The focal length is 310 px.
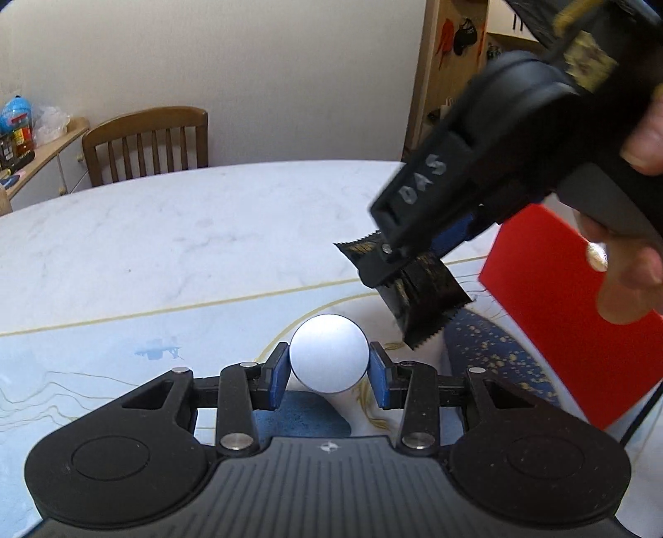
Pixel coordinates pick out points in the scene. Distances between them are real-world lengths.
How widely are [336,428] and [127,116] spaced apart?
108.2 centimetres

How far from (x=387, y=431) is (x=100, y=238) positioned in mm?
368

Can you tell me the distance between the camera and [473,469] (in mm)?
47

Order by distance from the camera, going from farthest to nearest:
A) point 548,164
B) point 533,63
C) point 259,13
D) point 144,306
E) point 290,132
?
point 290,132, point 259,13, point 144,306, point 548,164, point 533,63

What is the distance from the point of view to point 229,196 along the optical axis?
1.291ft

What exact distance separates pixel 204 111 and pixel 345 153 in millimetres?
618

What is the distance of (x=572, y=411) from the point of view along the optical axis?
0.595ft

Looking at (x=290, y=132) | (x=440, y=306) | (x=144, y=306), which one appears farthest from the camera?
(x=290, y=132)

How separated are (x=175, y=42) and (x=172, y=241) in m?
0.905

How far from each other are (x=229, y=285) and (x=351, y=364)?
0.545ft

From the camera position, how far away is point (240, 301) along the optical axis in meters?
0.255

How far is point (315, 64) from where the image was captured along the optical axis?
950 mm

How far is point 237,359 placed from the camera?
0.692 feet

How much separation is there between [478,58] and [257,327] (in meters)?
2.760

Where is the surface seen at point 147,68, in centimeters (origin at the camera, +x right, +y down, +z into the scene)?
(-60.7, -69.4, 73.5)

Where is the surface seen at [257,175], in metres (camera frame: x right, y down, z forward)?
(-0.109, -0.154, 0.452)

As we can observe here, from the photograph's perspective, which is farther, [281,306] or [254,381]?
[281,306]

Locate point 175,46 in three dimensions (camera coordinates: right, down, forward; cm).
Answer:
(-50.9, -76.3, 72.5)

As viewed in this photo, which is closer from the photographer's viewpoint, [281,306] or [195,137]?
[281,306]

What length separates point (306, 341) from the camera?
14.1cm

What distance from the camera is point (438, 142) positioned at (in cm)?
7.8

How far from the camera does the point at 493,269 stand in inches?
10.71
